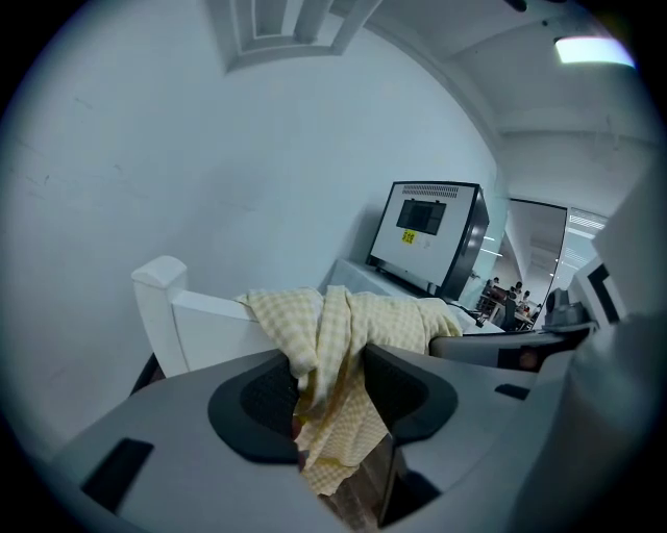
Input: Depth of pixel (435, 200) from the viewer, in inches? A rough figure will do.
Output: 21
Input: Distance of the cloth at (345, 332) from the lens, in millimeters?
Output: 88
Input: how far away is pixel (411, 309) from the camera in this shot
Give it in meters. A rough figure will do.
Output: 0.11
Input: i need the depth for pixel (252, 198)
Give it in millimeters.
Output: 672
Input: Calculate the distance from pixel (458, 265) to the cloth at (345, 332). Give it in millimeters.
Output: 608
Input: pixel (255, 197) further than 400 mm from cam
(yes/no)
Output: Yes.
